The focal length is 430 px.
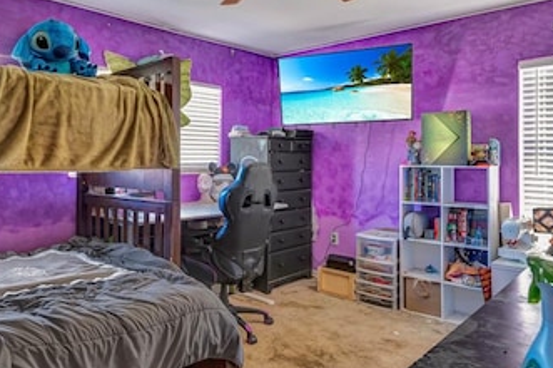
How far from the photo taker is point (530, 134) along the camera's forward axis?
3877 mm

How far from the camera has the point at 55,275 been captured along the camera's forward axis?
2.15m

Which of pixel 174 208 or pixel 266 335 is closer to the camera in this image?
pixel 174 208

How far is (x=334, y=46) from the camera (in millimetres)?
4710

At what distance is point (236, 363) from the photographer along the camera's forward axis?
2254 mm

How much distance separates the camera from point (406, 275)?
4078 millimetres

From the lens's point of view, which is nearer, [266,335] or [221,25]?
[266,335]

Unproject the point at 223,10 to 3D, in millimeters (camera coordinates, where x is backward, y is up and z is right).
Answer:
(-3450, 1444, -460)

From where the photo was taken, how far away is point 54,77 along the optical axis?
1.83 m

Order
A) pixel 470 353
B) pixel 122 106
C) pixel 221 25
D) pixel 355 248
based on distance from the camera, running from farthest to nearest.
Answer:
pixel 355 248 → pixel 221 25 → pixel 122 106 → pixel 470 353

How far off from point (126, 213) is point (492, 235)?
2.83 m

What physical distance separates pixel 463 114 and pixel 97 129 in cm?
301

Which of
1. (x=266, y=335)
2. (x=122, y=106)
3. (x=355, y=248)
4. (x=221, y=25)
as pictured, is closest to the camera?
(x=122, y=106)

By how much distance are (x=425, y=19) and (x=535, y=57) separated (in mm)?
870

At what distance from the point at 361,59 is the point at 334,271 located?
6.86 ft

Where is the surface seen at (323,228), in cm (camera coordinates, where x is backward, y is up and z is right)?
(-489, -46, 43)

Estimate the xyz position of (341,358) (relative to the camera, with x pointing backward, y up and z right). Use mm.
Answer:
(-3042, -1120, 370)

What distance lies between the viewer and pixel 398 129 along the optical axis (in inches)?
174

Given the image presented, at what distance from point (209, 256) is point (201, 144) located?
55.8 inches

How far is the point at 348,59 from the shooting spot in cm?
453

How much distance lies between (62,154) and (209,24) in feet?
7.84

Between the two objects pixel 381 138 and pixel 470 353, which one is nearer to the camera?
pixel 470 353

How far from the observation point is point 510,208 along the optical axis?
3.93 metres
